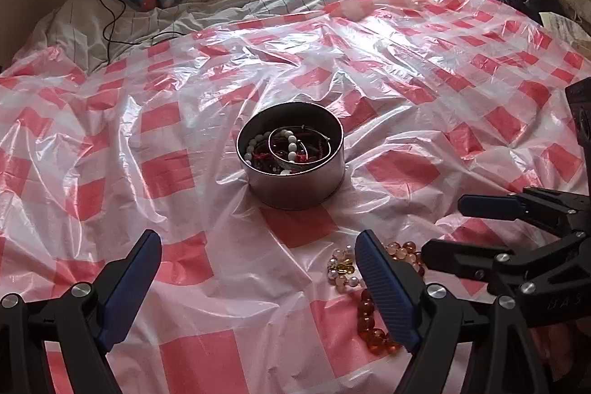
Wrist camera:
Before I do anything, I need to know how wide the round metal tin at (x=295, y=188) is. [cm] Roughly 9.7 cm.
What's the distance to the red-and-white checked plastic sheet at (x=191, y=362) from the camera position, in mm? I'd say 134 mm.
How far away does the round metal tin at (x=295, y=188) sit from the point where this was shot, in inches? Roughly 8.8 in.
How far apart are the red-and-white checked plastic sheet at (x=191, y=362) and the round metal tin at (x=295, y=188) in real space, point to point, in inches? Somewhere around 6.0 in.
